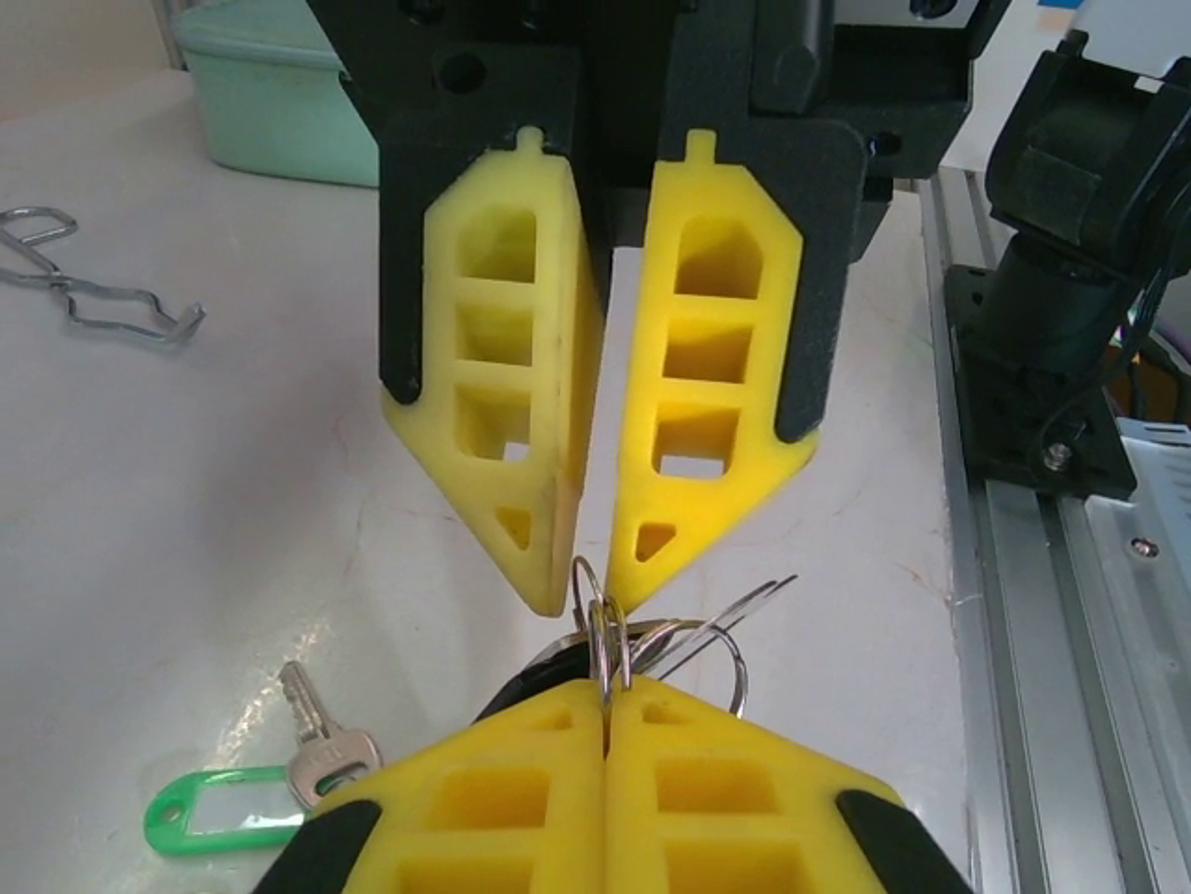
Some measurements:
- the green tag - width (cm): 2
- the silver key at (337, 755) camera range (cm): 22
